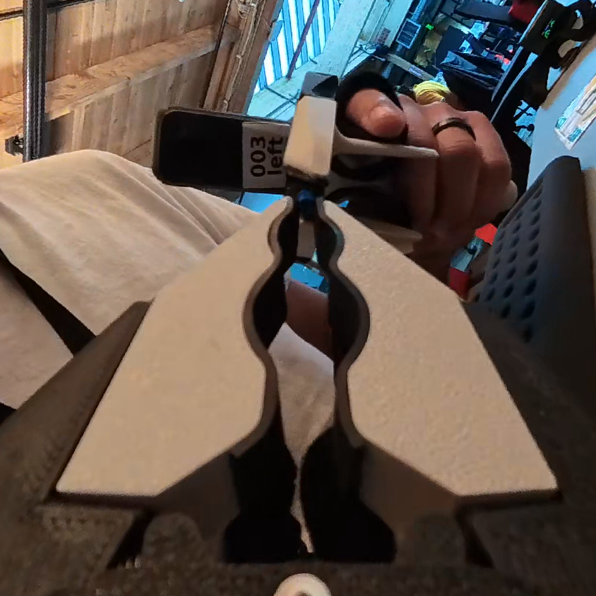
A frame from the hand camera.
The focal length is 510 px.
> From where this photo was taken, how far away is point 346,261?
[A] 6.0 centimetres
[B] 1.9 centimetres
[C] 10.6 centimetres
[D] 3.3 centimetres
[C] 10.6 centimetres
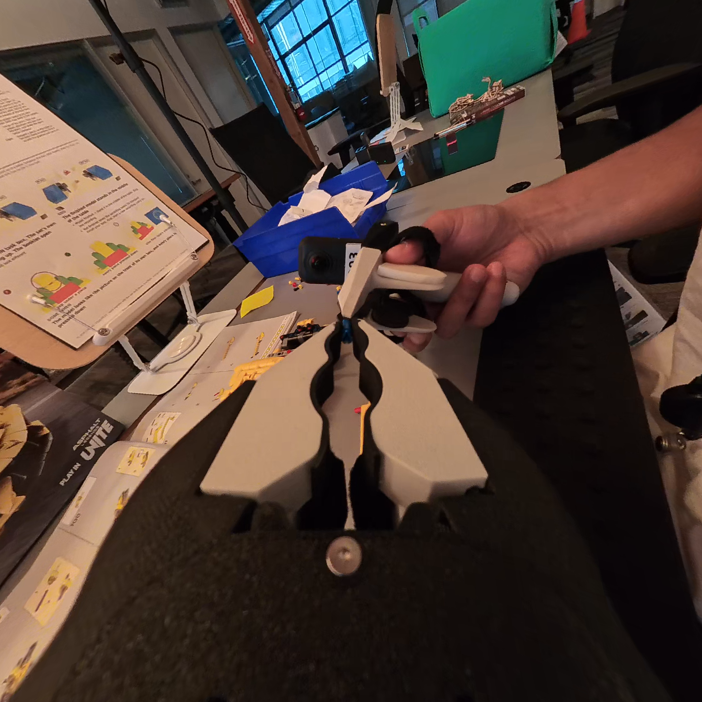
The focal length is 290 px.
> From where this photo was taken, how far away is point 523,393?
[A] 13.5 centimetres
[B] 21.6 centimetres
[B] 21.6 centimetres
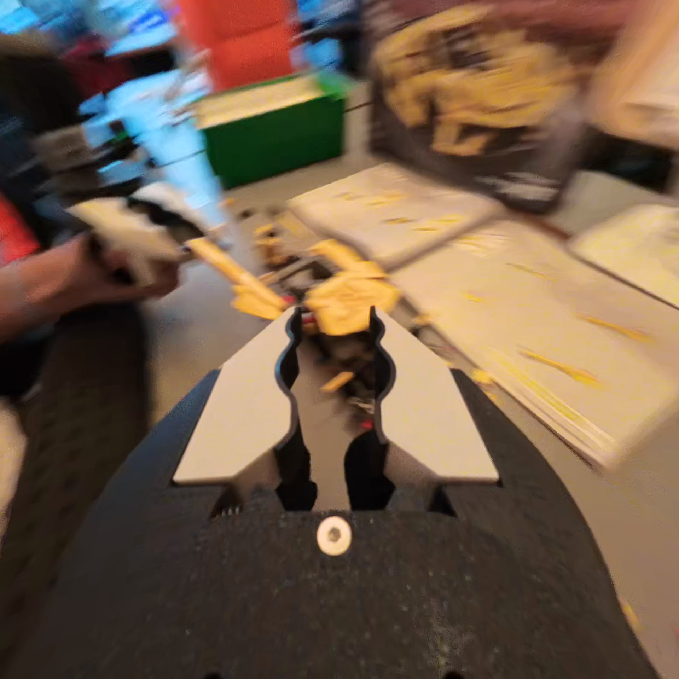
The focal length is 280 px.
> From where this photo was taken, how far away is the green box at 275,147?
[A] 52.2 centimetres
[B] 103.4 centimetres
[A] 52.2 centimetres
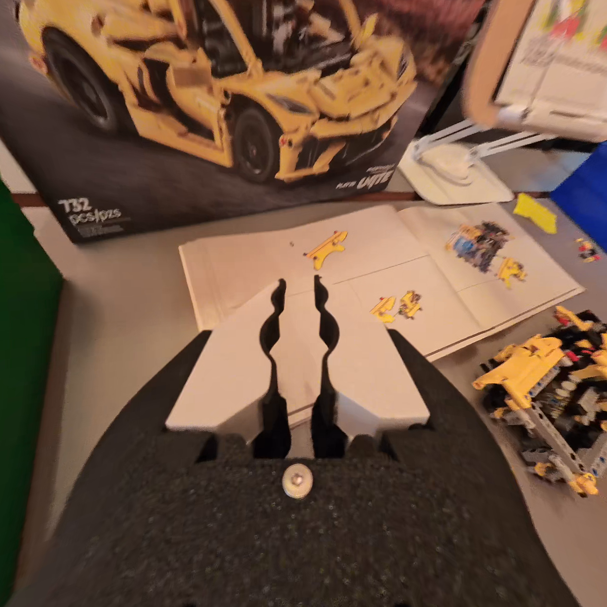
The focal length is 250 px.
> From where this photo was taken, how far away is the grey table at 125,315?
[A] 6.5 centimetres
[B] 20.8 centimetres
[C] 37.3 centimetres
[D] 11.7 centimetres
[B] 20.8 centimetres
